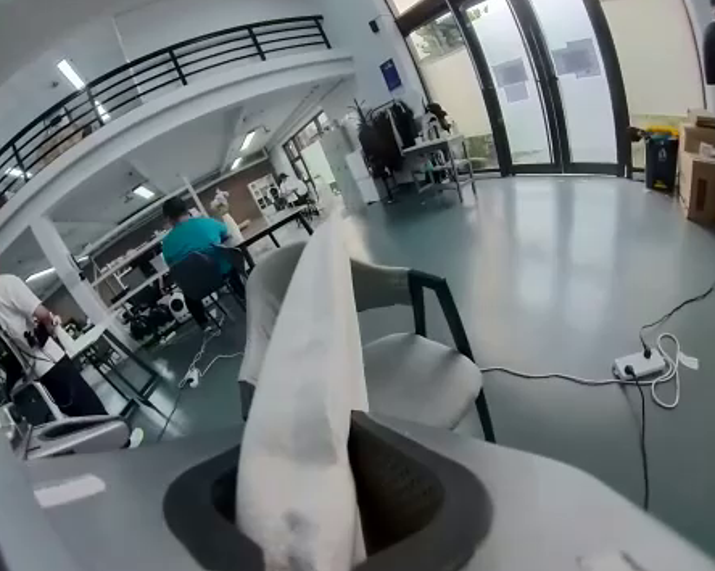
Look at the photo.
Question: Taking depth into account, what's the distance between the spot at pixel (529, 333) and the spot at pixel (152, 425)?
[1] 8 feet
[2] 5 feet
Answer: 1

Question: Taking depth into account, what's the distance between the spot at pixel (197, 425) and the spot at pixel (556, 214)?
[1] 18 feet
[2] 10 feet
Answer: 2

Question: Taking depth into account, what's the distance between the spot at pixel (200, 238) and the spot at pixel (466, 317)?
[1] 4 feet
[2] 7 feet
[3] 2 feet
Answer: 2

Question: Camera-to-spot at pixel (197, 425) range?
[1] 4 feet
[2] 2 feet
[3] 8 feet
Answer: 1

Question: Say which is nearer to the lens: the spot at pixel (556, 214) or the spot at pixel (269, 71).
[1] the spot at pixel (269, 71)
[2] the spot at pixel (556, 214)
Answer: 2

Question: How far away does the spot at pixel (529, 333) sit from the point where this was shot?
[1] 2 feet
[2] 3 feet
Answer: 2

